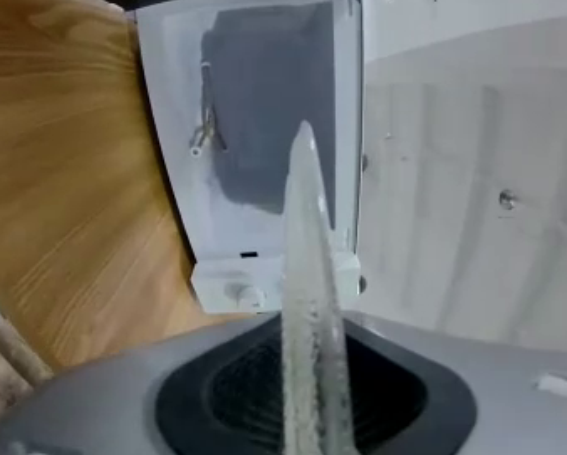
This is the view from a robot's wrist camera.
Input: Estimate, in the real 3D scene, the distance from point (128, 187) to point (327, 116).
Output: Around 22.9 centimeters
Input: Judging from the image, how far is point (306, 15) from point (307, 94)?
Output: Around 8.3 centimeters
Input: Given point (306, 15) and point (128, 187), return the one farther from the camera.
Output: Point (128, 187)
